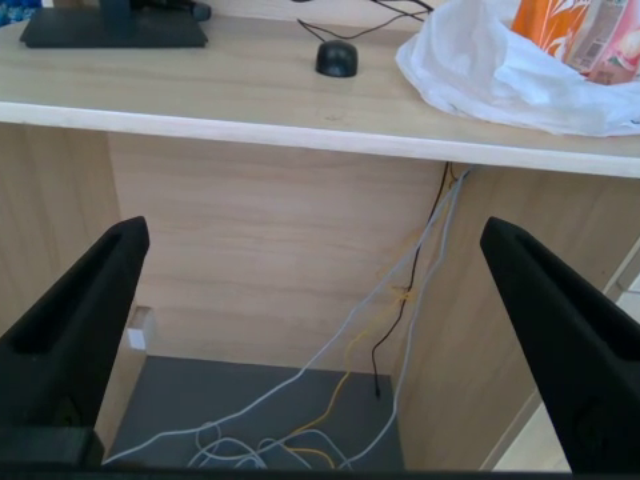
Along the camera's viewing axis, point (111, 423) is 101 cm out.
Point (575, 395) appears at a camera distance of 9 cm.
The photo places point (134, 107) at a depth of 37 cm.
The distance between the camera and point (443, 271) comes out to 94 cm.
Point (134, 107) lies at a distance from point (443, 271) of about 73 cm.
The scene depth at point (376, 383) is 122 cm.
Between point (531, 462) and point (111, 423), the distance is 89 cm.
